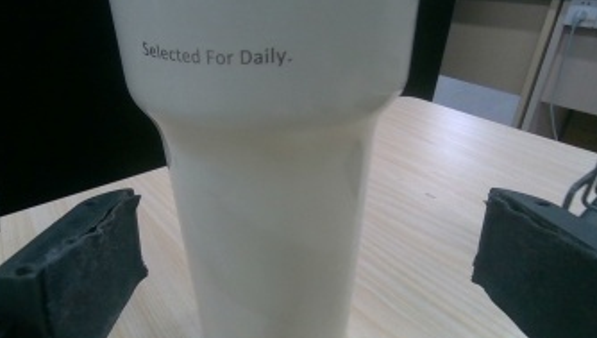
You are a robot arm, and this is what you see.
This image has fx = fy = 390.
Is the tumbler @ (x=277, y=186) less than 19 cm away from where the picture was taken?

Yes.

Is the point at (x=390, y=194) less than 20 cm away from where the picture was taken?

No.

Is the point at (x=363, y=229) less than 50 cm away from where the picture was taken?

Yes.

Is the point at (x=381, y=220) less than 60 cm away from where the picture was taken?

Yes.

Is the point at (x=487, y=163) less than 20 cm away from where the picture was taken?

No.

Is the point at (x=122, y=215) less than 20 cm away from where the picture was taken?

Yes.

